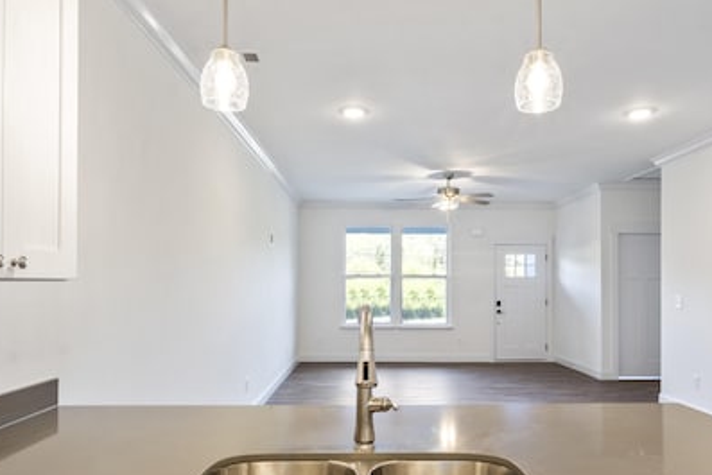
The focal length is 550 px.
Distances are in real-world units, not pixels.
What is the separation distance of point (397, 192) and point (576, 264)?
2818 millimetres

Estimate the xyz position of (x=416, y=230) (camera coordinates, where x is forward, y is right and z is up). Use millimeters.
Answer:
(8871, 988, 100)

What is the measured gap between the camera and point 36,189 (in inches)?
51.6

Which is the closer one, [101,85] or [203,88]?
[203,88]

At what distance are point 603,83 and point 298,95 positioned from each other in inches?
80.4

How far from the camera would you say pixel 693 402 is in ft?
16.8

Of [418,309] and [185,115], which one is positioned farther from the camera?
[418,309]

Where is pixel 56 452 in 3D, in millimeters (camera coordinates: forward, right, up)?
(1344, -732, -529)

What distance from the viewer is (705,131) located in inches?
188

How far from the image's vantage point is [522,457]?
128cm

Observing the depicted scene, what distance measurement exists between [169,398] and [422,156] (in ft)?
12.1

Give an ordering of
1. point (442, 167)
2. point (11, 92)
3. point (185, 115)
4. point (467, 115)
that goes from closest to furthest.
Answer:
point (11, 92) → point (185, 115) → point (467, 115) → point (442, 167)

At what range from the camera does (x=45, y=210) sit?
1350 millimetres

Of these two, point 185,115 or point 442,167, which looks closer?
point 185,115

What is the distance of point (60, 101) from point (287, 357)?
6.40m

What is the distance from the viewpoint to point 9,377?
1.66 metres

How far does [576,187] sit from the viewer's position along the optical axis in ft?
24.3

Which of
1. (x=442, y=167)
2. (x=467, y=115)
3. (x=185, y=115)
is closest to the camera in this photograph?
(x=185, y=115)

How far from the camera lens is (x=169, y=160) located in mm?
3086

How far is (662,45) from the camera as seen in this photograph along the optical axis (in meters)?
3.10

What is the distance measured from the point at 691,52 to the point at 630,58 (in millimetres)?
325

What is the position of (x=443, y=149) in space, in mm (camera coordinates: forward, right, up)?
(5436, 863, 845)

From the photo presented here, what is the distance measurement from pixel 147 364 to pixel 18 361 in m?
1.04
